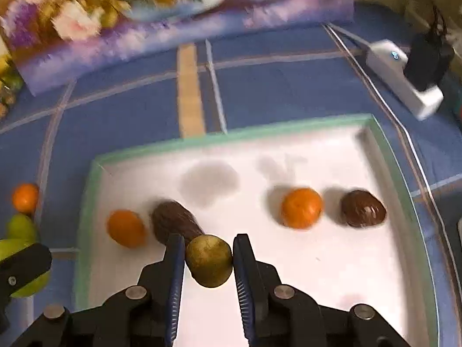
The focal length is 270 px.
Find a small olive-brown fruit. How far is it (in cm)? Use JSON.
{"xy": [208, 261], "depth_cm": 11.5}
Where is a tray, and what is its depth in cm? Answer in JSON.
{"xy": [337, 287], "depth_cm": 18.5}
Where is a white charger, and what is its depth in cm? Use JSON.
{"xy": [400, 79], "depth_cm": 24.8}
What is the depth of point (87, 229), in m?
0.233
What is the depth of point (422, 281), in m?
0.152
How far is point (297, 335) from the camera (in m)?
0.055
